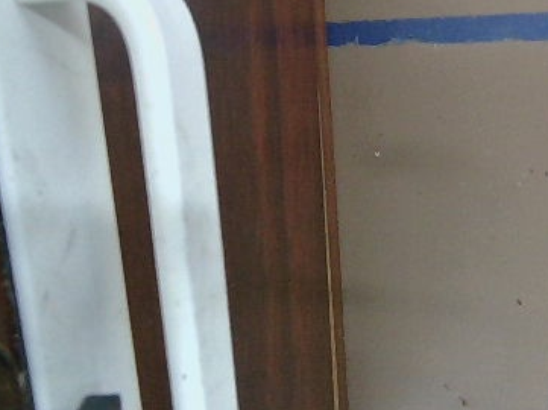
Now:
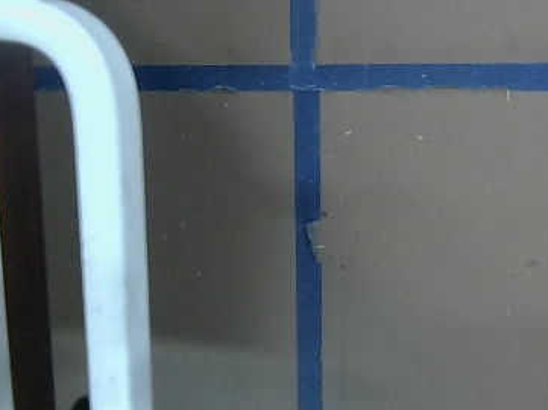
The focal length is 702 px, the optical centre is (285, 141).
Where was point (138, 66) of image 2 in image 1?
out of view
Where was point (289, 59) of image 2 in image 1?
out of view
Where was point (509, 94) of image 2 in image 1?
out of view
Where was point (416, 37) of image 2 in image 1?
out of view
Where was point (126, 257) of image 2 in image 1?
moved
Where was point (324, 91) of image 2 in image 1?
out of view
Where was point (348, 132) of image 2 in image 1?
out of view
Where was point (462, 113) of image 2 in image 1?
out of view
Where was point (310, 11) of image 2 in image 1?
out of view
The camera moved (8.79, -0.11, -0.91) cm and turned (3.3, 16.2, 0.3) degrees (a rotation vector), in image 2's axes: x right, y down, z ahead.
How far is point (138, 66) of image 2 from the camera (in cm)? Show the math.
Match in image 1: out of view, so can't triangulate
Depth by eye ≈ 26.8 cm
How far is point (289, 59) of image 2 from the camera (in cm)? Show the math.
Match in image 1: out of view, so can't triangulate
Depth by eye ≈ 25.8 cm
